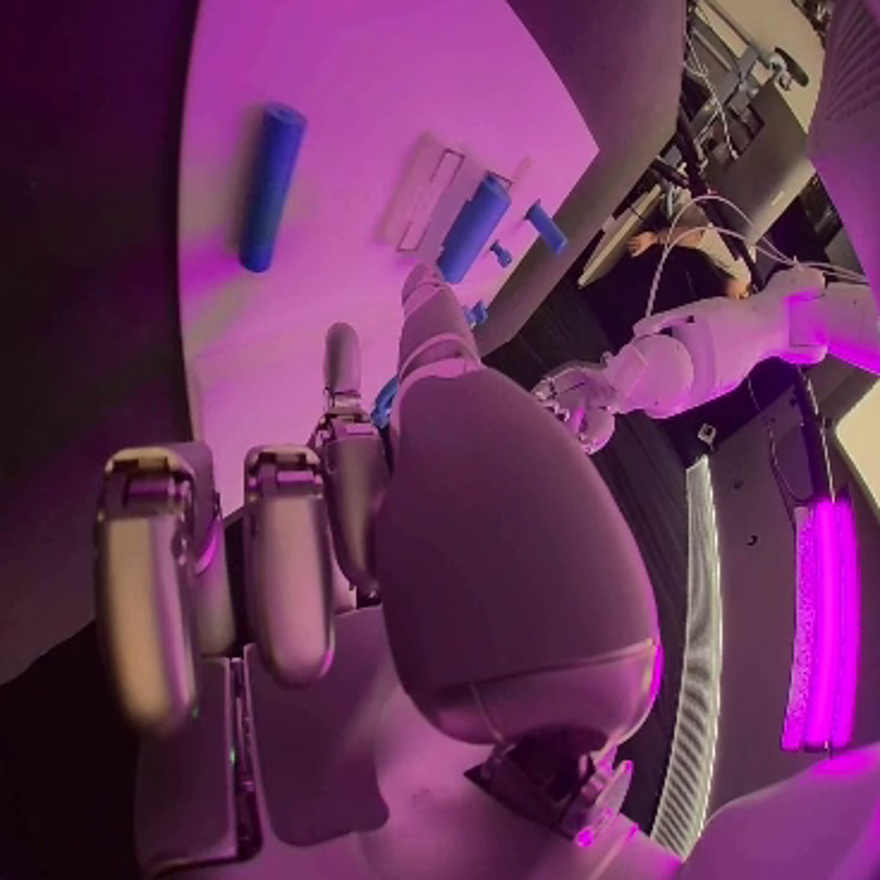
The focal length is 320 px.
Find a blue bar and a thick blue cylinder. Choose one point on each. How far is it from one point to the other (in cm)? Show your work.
Blue bar: pixel (546, 225), depth: about 25.3 cm
Thick blue cylinder: pixel (283, 130), depth: about 7.8 cm
Gap in the image plane: about 17.4 cm
Depth gap = 25.3 - 7.8 = 17.5 cm
Straight-line distance = sqrt(gap in the image plane^2 + depth gap^2) = sqrt(17.4^2 + 17.5^2) = 24.7 cm
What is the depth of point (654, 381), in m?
0.327
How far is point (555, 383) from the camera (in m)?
0.436
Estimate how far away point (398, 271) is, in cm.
21.1
